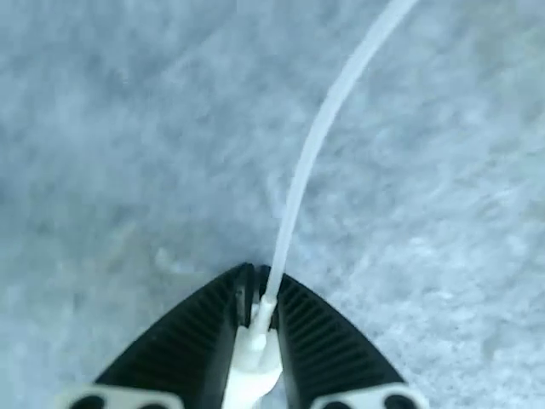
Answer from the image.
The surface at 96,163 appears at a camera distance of 4 inches.
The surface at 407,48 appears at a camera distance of 4 inches.
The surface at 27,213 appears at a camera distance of 5 inches.
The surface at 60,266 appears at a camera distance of 5 inches.
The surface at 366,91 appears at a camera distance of 4 inches.
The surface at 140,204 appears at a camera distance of 5 inches.
